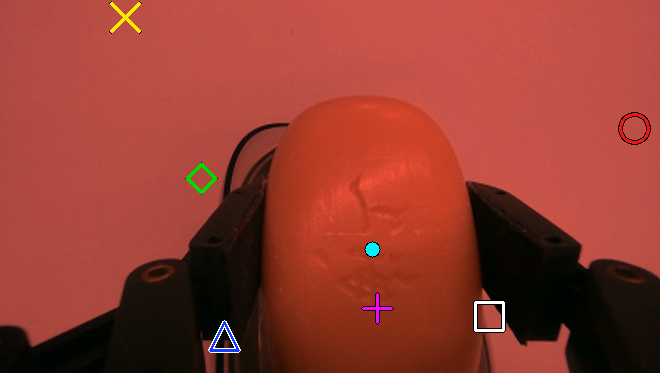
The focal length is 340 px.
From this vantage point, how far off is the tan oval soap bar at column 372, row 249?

I'd estimate 0.077 m.

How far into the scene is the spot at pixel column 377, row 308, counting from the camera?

The spot at pixel column 377, row 308 sits about 0.074 m away.

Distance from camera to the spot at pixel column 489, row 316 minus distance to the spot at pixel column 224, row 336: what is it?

Approximately 0.090 m.

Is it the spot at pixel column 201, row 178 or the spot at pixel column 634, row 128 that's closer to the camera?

The spot at pixel column 201, row 178 is in front.

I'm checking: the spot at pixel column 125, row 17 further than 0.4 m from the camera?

nope

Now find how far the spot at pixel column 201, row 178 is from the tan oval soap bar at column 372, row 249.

~0.132 m

